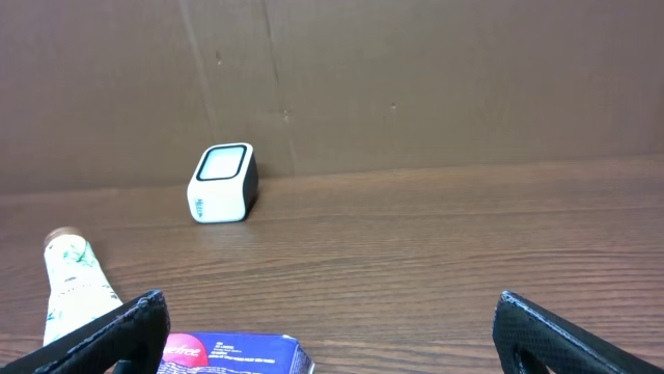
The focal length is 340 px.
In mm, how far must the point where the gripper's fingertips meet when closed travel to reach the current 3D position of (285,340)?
164

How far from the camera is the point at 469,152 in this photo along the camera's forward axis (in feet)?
1.926

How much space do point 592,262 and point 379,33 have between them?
16.37 inches

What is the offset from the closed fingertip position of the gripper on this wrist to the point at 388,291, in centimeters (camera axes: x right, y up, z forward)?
(6.1, -7.4, 25.1)

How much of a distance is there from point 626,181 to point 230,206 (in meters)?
0.578

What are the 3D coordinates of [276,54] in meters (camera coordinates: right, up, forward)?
(-0.088, 0.220, 0.565)

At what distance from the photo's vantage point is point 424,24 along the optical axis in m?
0.514

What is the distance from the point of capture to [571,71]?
1.682ft

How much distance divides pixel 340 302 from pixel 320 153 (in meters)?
0.341

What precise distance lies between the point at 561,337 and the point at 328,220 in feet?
1.380

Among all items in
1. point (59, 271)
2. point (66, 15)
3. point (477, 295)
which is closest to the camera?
point (477, 295)

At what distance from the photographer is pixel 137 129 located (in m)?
0.662

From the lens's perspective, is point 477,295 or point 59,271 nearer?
point 477,295

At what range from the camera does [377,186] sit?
568 millimetres

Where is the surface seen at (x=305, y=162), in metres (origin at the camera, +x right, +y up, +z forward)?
(-0.044, 0.043, 0.641)

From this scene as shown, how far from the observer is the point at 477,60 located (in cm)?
52.5

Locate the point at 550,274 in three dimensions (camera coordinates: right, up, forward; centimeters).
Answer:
(22.4, -9.0, 33.7)

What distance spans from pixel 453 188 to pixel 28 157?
0.882 m

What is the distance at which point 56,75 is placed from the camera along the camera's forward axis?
639mm

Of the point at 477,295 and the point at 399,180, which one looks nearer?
the point at 477,295

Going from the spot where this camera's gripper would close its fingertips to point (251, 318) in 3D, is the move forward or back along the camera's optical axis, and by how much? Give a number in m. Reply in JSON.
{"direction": "forward", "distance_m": 0.240}

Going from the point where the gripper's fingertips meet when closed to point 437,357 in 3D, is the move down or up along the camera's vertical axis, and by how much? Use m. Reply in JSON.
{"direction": "down", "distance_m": 0.105}

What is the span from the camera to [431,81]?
548 millimetres

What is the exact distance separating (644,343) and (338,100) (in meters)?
0.478

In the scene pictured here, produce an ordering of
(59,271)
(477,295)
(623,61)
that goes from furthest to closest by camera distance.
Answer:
1. (623,61)
2. (59,271)
3. (477,295)

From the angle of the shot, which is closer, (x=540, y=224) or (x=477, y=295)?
(x=477, y=295)

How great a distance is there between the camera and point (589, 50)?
0.498 m
